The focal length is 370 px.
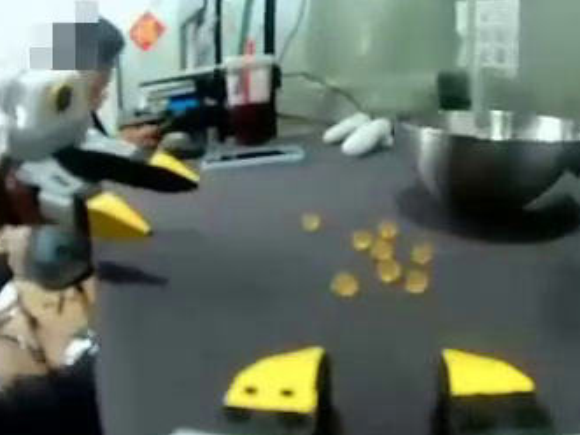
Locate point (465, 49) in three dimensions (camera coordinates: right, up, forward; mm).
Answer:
(386, 384, 709)

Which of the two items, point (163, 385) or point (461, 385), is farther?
point (163, 385)

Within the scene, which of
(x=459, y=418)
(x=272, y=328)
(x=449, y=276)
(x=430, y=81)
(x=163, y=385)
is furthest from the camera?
(x=430, y=81)

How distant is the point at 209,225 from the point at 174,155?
37.0 centimetres

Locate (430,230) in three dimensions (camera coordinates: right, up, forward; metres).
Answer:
(0.122, -0.013, 0.307)

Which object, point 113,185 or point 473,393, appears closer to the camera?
point 473,393

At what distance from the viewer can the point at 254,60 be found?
2.295 ft

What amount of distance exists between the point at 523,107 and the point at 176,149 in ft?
2.30

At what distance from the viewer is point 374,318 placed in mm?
206

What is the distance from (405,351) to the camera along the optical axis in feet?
0.57

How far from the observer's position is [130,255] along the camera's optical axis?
0.31 metres

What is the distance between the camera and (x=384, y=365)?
16.8cm

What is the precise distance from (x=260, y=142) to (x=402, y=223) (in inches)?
20.23

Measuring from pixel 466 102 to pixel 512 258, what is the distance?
639 millimetres

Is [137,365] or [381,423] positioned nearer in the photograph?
[381,423]

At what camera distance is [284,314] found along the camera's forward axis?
0.717ft

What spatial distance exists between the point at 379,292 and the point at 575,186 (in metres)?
0.35

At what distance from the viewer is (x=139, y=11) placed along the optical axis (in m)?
3.28

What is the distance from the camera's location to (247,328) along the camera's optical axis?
0.685 feet

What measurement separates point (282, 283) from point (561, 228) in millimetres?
254

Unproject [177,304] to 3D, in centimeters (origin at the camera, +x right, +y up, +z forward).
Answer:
(-7.7, -5.8, 23.6)

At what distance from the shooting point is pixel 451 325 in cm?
18.7

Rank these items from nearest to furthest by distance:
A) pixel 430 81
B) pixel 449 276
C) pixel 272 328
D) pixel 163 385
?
pixel 163 385, pixel 272 328, pixel 449 276, pixel 430 81
